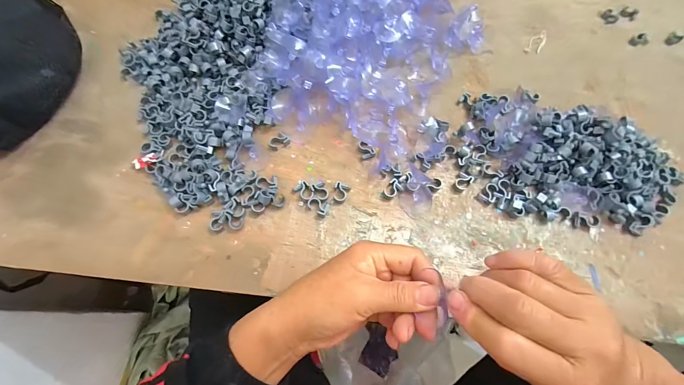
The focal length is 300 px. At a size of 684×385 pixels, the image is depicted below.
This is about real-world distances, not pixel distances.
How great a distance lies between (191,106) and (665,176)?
2.020 feet

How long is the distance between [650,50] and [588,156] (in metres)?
0.309

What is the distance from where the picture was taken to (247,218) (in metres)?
0.346

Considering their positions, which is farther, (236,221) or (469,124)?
(469,124)

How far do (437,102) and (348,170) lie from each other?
0.170m

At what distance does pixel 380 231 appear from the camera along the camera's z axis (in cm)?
34.9

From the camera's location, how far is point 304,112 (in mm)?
393

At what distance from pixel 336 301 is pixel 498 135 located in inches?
12.36

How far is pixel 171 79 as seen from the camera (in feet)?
1.353

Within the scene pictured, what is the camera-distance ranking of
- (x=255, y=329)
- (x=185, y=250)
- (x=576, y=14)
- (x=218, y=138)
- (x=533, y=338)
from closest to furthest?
1. (x=533, y=338)
2. (x=255, y=329)
3. (x=185, y=250)
4. (x=218, y=138)
5. (x=576, y=14)

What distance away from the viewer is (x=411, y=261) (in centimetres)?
22.3

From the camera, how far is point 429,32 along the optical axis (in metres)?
0.454

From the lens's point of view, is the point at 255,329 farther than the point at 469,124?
No

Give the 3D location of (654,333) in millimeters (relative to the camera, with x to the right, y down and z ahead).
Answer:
(332, 149, 316)

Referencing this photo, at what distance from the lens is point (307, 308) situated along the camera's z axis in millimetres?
206

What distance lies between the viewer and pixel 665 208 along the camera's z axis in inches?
14.39

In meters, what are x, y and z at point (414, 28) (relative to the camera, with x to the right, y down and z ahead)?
(0.107, -0.244, 0.444)

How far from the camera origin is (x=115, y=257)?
320mm

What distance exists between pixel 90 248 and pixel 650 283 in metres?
0.623

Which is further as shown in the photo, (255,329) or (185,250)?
(185,250)

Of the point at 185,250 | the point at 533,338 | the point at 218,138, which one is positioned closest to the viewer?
the point at 533,338

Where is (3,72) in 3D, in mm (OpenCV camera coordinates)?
(-408, -144, 359)

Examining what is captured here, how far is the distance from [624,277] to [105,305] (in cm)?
122.5
